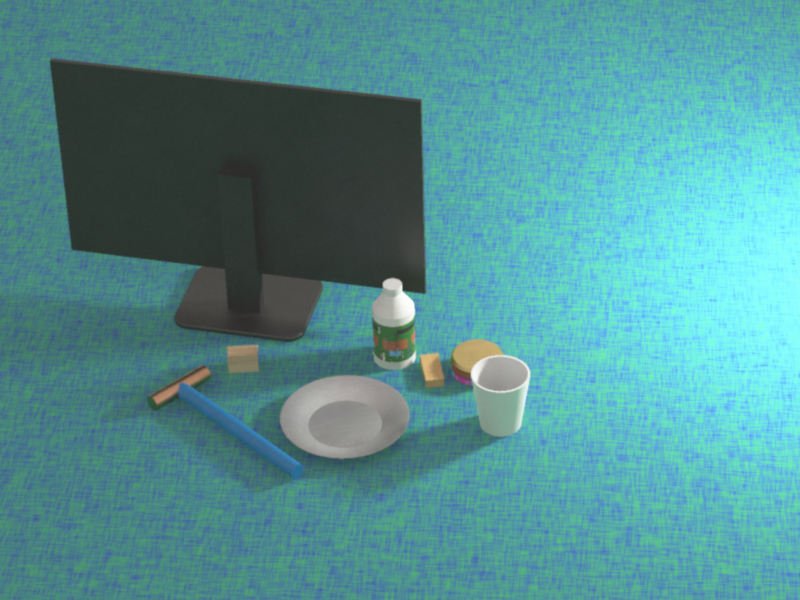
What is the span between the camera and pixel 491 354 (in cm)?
455.3

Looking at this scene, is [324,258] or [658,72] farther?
[658,72]

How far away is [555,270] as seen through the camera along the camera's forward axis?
15.694ft

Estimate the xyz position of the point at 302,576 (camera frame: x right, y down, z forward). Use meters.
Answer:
(-0.143, 0.406, 4.205)

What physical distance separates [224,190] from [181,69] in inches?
31.42

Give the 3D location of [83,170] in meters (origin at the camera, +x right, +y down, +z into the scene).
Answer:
(-0.513, -0.210, 4.632)

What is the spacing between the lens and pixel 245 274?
15.257ft

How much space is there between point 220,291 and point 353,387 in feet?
1.130

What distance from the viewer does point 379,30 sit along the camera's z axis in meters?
5.393

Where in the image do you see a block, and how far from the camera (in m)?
(431,370), 4.556 m

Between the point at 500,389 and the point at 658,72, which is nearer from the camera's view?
the point at 500,389

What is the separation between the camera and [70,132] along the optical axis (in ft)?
15.063

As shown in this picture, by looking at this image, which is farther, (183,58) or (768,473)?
(183,58)

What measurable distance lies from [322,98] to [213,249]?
376mm

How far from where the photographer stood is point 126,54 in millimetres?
5348

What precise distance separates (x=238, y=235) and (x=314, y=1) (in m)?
0.999

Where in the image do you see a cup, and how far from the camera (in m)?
(500, 393), 4.377 m

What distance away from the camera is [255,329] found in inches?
183.43

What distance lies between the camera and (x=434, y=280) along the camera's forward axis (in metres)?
4.769
